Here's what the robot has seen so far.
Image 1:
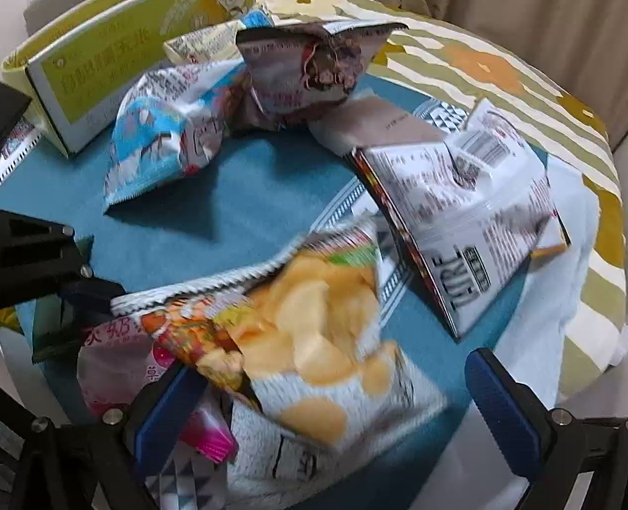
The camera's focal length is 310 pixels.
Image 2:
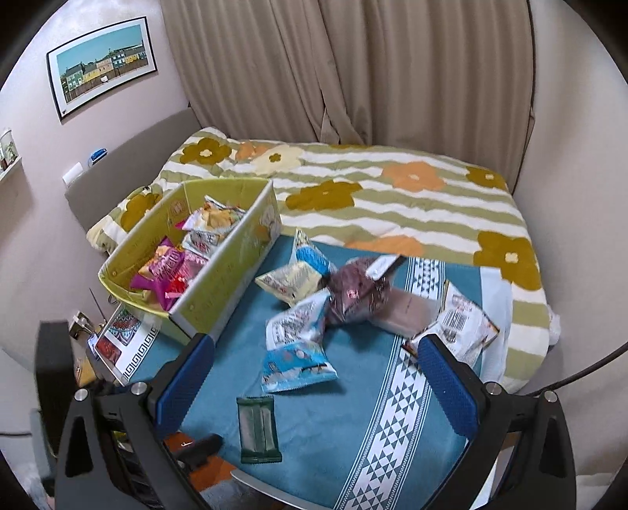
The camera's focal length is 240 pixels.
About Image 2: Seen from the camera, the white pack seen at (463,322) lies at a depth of twenty-four centimetres.
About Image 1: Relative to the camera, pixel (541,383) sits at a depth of nine centimetres.
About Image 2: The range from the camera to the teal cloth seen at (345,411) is twenty-six centimetres.
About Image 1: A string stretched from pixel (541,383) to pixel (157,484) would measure eighteen centimetres.
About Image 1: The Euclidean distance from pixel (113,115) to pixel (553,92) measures one hundred fourteen centimetres.
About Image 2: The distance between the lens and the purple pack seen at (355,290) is twenty-seven centimetres.
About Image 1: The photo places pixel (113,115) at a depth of twenty-four centimetres.
